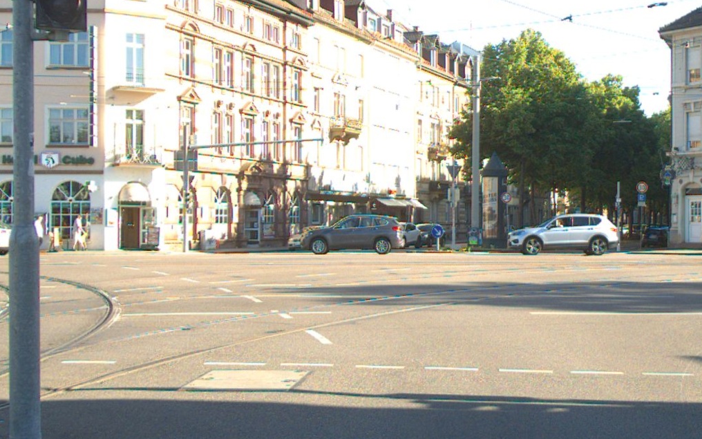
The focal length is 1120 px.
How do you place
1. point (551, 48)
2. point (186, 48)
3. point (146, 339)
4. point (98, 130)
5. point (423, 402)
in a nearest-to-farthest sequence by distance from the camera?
point (423, 402) → point (146, 339) → point (98, 130) → point (186, 48) → point (551, 48)

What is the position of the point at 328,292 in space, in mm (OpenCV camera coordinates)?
(-391, 1261, 20322)

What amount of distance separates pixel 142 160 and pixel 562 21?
38958mm

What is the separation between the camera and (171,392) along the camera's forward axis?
9.15 metres

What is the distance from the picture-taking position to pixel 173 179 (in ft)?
201

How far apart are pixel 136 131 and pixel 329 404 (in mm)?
52541

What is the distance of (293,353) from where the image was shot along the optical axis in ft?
38.8

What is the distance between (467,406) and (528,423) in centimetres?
69

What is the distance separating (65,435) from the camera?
24.5 ft

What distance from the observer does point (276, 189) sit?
73.6 m

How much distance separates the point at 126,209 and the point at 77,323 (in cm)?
4727

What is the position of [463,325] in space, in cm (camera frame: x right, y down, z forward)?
(148, 133, 1469)

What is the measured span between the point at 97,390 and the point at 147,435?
80.0 inches

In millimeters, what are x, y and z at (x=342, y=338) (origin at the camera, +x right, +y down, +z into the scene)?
(-98, 1315, 13056)

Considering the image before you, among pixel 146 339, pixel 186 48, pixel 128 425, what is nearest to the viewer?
pixel 128 425

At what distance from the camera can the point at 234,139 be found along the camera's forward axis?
224ft

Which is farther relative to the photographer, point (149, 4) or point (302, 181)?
point (302, 181)

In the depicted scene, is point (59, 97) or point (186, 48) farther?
point (186, 48)

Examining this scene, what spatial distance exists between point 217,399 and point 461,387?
2113 mm

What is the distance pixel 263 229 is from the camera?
71.3 meters

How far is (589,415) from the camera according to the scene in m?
8.22

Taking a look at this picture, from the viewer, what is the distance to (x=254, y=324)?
1478 centimetres

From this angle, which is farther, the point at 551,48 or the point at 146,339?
the point at 551,48
